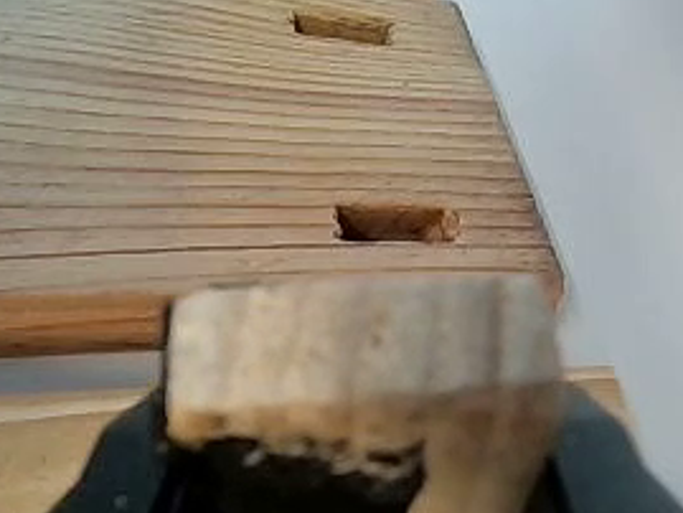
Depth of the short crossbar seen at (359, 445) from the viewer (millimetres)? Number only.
64
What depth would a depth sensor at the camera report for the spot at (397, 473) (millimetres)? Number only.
66
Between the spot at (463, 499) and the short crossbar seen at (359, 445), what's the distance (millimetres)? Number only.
13
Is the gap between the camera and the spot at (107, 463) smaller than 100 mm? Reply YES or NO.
YES
